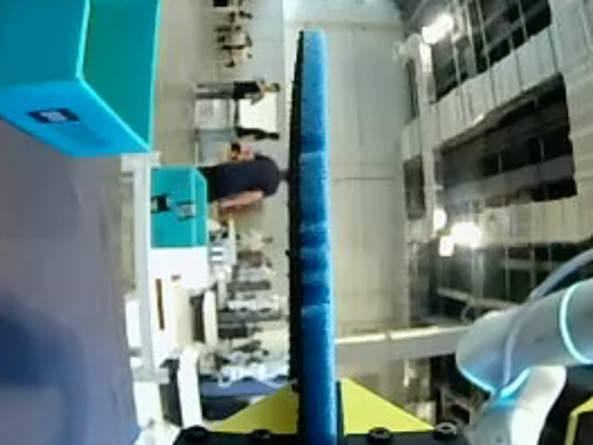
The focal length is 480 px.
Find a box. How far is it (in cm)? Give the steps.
Position in the image: (178, 187)
Endpoints: (179, 167), (179, 246)
Span in pixels = 246 - 167 = 79 px
Actual span ~ 27.4 cm
Depth = focal length * actual span / span in pixels = 480 * 27.4 / 79 = 166.5 cm
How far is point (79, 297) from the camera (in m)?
0.72
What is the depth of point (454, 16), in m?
7.47
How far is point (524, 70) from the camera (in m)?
5.71
